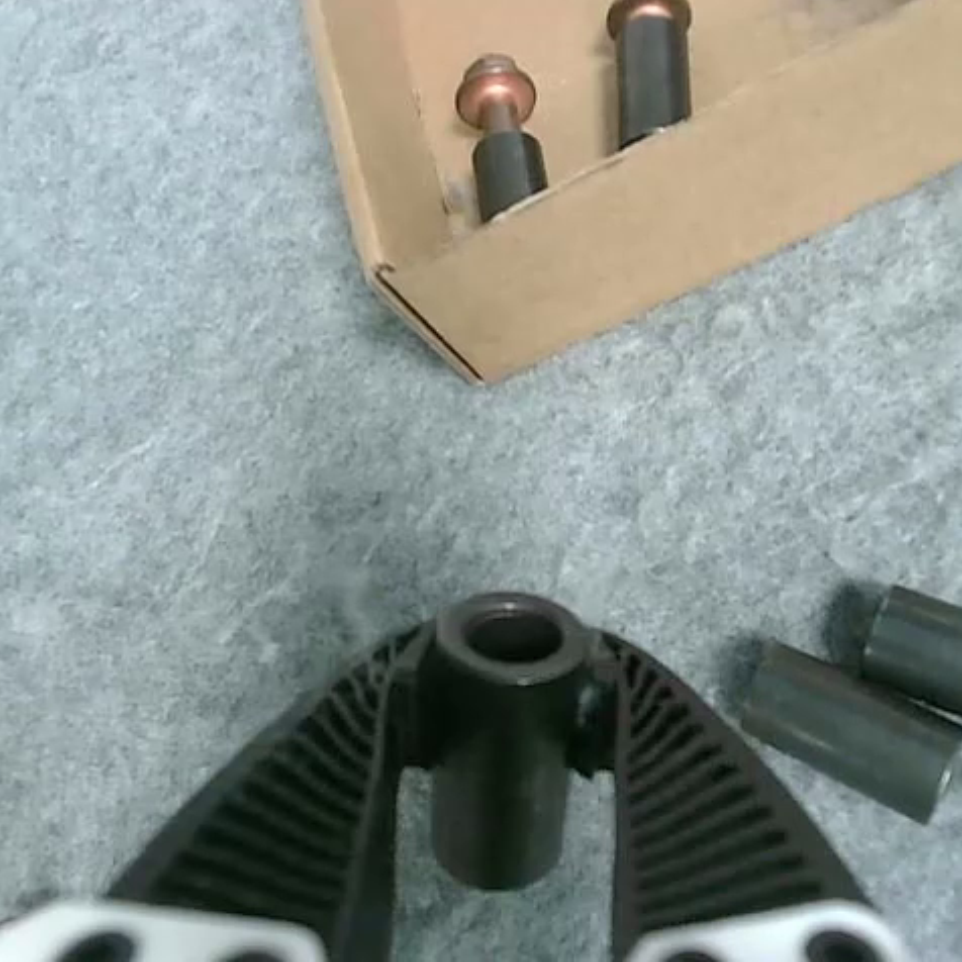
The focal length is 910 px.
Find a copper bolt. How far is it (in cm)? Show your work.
Position in the image: (496, 93)
Endpoints: (466, 123), (521, 68)
Apparent size = √((521 − 466)² + (123 − 68)²) = 78 px
Actual size ≈ 1.9 cm
Depth = focal length × actual size / apparent size = 910 × 1.9 / 78 = 22.2 cm
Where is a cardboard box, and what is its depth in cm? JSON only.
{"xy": [837, 98], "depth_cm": 16.8}
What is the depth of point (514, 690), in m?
0.108
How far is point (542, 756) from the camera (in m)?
0.115
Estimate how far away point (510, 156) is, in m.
0.218
